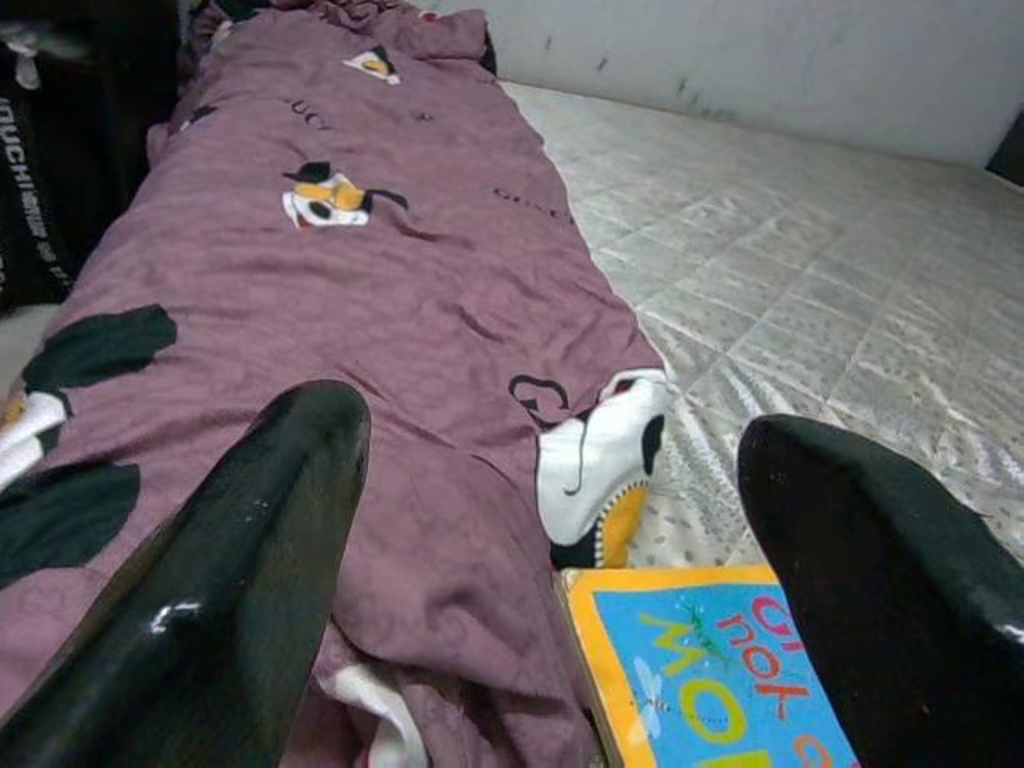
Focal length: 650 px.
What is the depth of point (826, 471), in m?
0.078
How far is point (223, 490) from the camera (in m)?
0.067
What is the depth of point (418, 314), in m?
0.506
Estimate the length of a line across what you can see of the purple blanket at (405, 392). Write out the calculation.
True span ≈ 40.8 cm
Edge pixels: (51, 329), (657, 437)
Apparent span = √((657 − 51)² + (437 − 329)²) = 616 px
